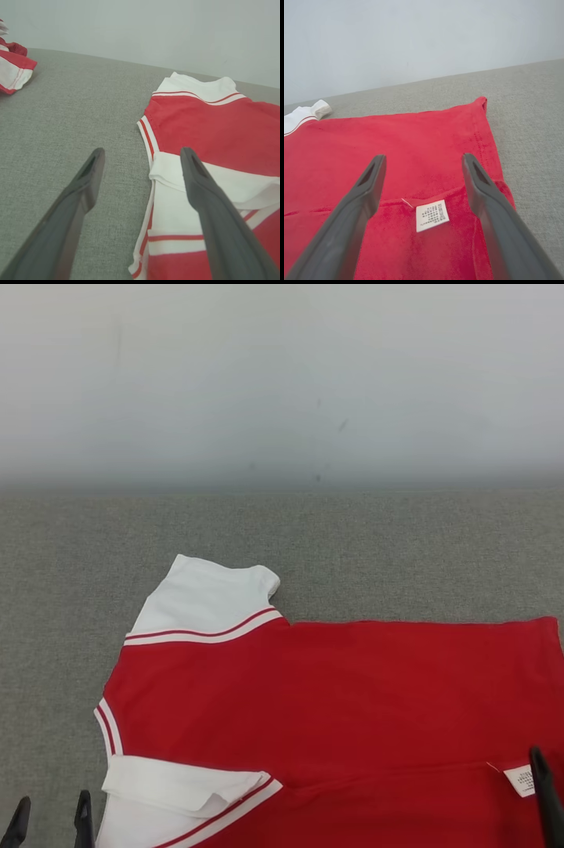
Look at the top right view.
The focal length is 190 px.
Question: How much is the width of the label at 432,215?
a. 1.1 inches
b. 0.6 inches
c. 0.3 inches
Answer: a

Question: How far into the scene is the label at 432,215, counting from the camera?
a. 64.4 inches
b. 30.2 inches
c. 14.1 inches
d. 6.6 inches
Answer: d

